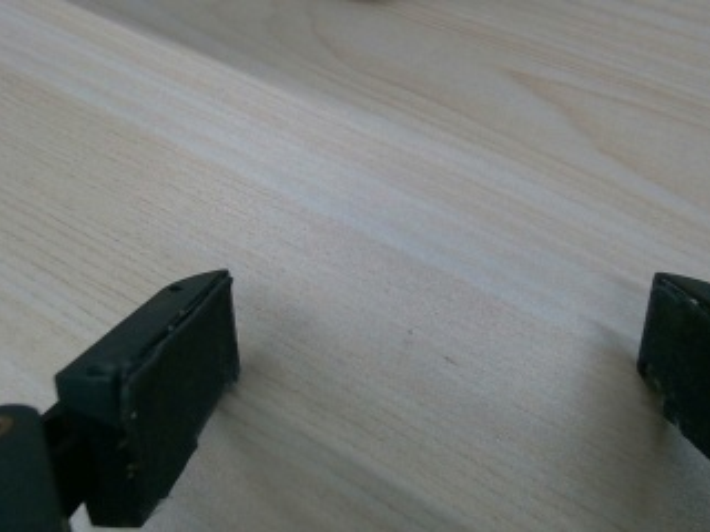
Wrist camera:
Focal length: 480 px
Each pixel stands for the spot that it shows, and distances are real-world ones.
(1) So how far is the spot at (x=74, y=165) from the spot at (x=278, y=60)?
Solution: distance from the spot at (x=74, y=165) to the spot at (x=278, y=60) is roughly 0.064 meters
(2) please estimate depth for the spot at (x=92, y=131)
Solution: The camera's distance to the spot at (x=92, y=131) comes out to 0.140 meters.
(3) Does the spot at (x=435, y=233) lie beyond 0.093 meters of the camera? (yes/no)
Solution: Yes
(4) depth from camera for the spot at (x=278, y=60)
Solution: The photo places the spot at (x=278, y=60) at a depth of 0.150 meters.
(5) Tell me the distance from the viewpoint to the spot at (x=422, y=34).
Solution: From the lens, the spot at (x=422, y=34) is about 0.153 meters away.
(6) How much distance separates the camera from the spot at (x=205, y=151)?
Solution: The distance from the camera to the spot at (x=205, y=151) is 0.134 meters.
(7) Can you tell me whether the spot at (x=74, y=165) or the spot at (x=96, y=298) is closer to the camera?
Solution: Measured from the camera, the closer of the spot at (x=74, y=165) and the spot at (x=96, y=298) is the spot at (x=96, y=298).
